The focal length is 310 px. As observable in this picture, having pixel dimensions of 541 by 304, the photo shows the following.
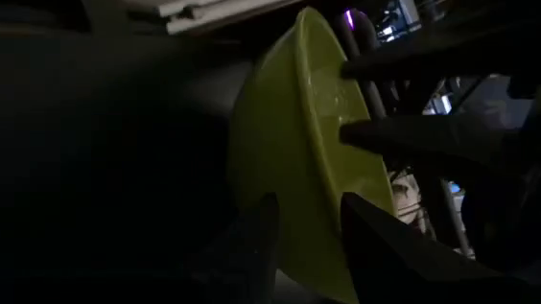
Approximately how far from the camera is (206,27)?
0.688ft

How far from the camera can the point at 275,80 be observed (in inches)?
4.98

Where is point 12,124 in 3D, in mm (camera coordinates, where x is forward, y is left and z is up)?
(96, 79, 9)

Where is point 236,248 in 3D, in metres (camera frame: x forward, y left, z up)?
(0.065, 0.007, -0.020)

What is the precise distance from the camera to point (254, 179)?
13.8 cm

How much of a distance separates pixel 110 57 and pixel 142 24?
1.37 inches

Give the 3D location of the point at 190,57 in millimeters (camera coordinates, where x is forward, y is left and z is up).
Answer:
(187, 48, 57)

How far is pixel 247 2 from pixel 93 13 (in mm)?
110

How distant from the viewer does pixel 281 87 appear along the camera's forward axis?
0.124 m

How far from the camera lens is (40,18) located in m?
0.113

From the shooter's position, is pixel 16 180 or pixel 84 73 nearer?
pixel 16 180

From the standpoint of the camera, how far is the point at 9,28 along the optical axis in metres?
0.103

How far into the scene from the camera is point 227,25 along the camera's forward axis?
0.235 metres

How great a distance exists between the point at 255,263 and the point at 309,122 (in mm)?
65

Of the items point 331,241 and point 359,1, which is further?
point 359,1

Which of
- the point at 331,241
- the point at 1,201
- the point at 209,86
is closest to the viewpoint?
the point at 1,201

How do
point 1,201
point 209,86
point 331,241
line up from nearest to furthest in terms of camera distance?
point 1,201 → point 331,241 → point 209,86

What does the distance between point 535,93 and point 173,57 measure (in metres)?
0.173

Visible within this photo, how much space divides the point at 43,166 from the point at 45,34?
0.050 meters

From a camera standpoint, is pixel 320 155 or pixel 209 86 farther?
pixel 209 86

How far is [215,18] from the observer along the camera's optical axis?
0.680 ft

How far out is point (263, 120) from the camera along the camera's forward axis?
0.130m

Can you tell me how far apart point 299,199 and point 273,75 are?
52 millimetres
